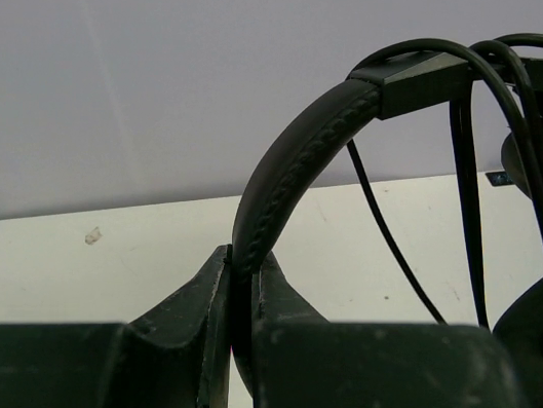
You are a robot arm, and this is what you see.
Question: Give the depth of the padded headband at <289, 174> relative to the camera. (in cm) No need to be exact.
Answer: about 11 centimetres

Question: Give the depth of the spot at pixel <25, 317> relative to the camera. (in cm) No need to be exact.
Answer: about 56 centimetres

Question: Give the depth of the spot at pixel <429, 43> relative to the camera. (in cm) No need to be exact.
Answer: about 11 centimetres

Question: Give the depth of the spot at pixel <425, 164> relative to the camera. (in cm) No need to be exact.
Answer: about 74 centimetres

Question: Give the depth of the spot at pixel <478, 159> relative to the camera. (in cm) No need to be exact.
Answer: about 75 centimetres

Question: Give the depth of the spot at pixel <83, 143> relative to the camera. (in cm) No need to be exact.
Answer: about 56 centimetres

